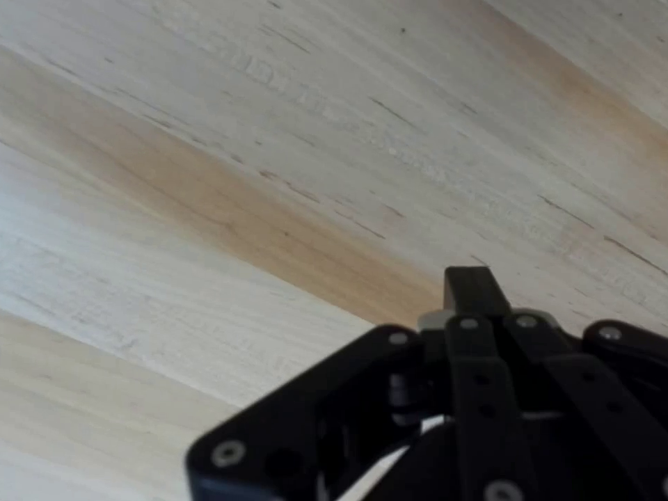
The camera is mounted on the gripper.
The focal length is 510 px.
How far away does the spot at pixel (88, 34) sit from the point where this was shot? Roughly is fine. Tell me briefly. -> Approximately 185 mm.
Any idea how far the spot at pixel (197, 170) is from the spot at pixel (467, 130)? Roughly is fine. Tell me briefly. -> Roughly 107 mm in a straight line.
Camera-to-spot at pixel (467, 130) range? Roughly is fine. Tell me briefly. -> Roughly 197 mm from the viewpoint.
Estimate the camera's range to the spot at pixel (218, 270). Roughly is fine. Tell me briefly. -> Close to 217 mm.
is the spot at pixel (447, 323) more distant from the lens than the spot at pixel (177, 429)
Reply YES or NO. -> NO
